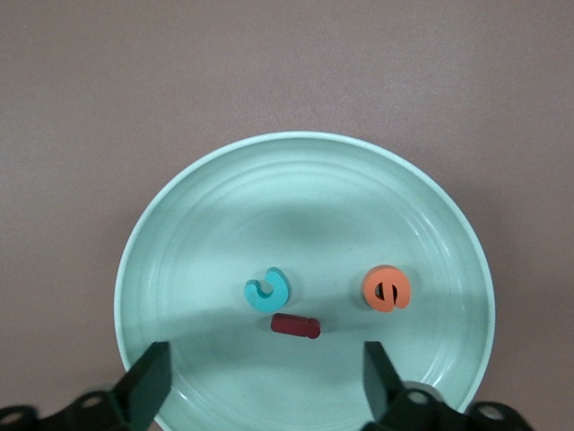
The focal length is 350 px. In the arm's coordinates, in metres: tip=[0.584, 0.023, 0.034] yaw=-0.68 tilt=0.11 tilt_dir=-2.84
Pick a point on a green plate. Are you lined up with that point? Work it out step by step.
Green plate: pixel (447, 233)
Spot straight below the gripper: (275, 319)
Gap right in the image ≈ 0.091 m
Gap up in the image ≈ 0.049 m
Image right, in the arm's axes = (cos(yaw), sin(yaw)) = (cos(-0.68), sin(-0.68)) = (0.778, -0.629)
Image up, in the arm's axes = (-sin(yaw), cos(yaw)) = (0.629, 0.778)
Move = gap right × image right + gap up × image up = 0.091 × (0.778, -0.629) + 0.049 × (0.629, 0.778) = (0.102, -0.019) m
Goal = tip + move = (0.584, 0.023) + (0.102, -0.019) = (0.686, 0.004) m
Distance to move = √(0.102² + (-0.019)²) = 0.104 m
Lined up (within 0.02 m)? 0.104 ≥ 0.02, so no
